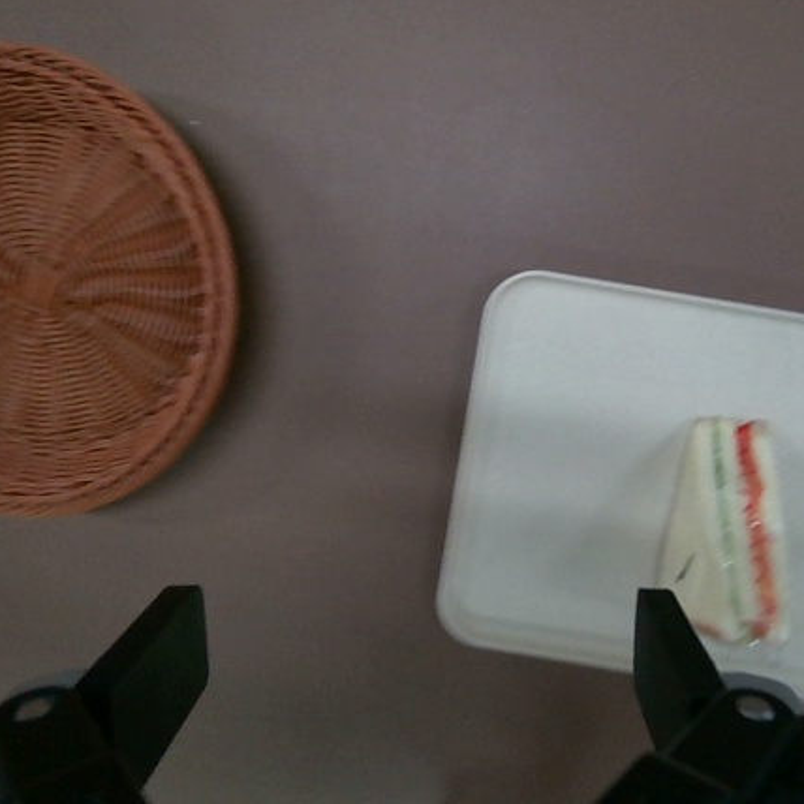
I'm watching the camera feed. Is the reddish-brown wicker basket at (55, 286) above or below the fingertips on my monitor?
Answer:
Above
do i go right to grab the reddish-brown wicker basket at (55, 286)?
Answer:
Nope
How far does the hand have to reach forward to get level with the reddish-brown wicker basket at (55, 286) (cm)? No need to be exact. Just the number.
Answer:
33
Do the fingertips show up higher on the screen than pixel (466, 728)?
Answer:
Yep
